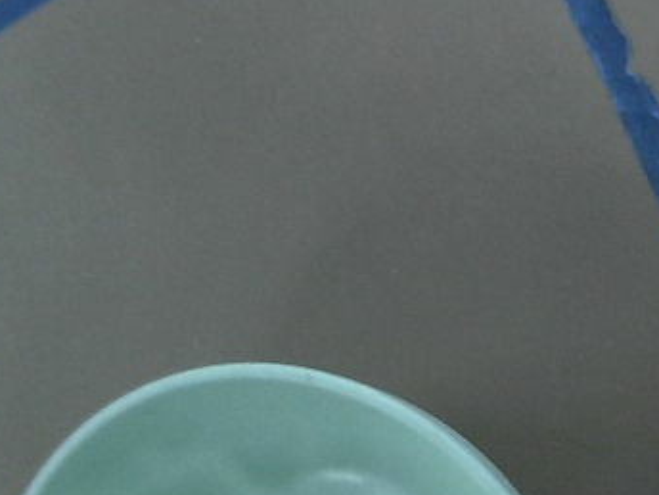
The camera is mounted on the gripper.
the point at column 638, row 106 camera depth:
20.5 cm
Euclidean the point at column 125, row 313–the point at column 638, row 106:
15.0 cm
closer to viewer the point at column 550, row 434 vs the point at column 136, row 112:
the point at column 550, row 434
